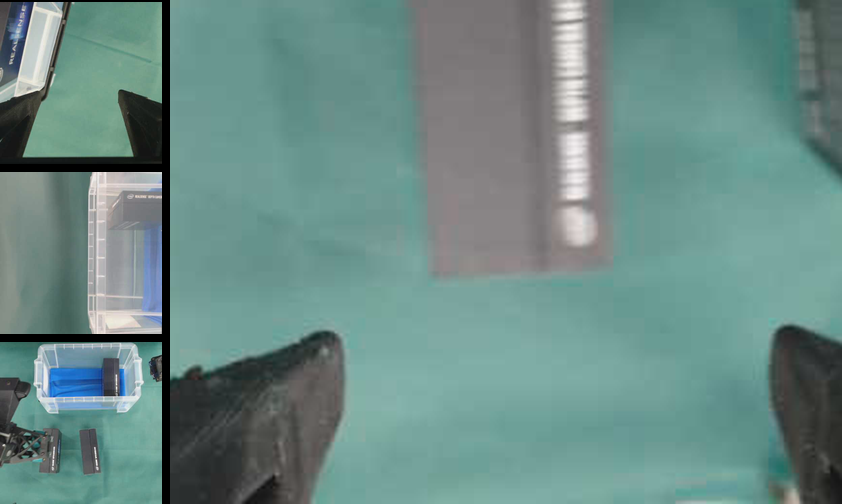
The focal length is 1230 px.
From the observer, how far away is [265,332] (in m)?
0.454

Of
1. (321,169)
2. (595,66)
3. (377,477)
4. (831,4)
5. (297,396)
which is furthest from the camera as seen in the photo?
(377,477)

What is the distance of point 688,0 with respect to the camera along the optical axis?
426 millimetres

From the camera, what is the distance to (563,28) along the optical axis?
0.326m

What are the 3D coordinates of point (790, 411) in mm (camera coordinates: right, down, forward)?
(35, 20, 152)

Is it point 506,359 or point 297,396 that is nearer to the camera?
point 297,396

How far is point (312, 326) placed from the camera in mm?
456

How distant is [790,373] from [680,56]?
0.294m

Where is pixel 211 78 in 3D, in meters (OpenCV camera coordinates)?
(-0.098, -0.058, 0.417)

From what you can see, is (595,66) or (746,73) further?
(746,73)

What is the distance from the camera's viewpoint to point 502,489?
1.605 ft

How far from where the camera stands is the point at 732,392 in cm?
48.4

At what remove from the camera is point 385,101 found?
1.402 feet

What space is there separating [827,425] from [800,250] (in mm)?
338

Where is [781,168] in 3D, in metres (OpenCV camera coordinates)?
(0.101, -0.031, 0.452)

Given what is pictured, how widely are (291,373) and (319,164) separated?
28.8 cm

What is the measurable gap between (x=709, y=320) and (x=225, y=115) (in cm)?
19.4

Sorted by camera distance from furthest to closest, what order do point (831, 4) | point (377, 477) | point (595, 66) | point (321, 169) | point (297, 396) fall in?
point (377, 477)
point (321, 169)
point (831, 4)
point (595, 66)
point (297, 396)

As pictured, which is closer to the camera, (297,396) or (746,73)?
(297,396)

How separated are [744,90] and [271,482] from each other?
325 millimetres

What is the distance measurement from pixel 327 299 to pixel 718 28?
0.558ft

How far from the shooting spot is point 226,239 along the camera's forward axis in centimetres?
43.9

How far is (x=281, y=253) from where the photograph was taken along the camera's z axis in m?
0.443
